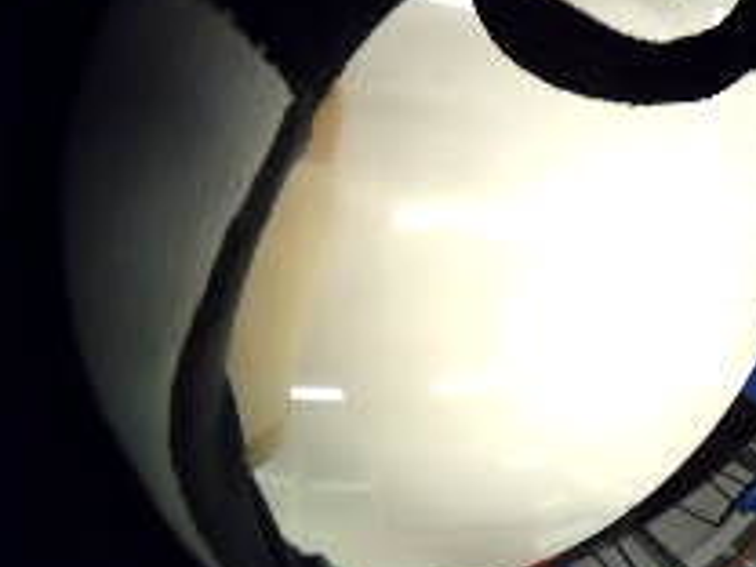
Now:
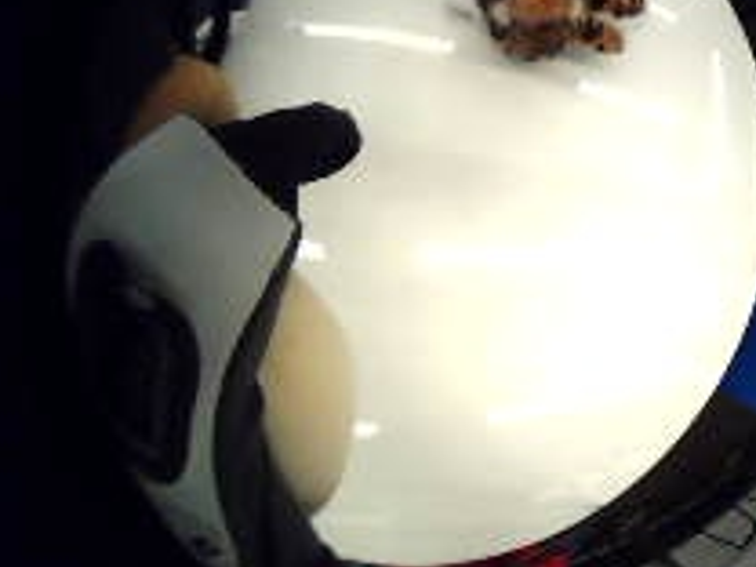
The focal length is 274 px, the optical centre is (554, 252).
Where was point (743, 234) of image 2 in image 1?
out of view
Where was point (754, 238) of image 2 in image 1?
out of view
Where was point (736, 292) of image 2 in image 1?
out of view
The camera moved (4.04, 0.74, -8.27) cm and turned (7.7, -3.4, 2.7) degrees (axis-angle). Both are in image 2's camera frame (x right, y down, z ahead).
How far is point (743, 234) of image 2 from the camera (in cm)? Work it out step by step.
Same point in image 1: out of view, so can't triangulate
Depth ~ 32.3 cm
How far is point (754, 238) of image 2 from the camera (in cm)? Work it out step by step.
Same point in image 1: out of view, so can't triangulate
Depth ~ 34.0 cm
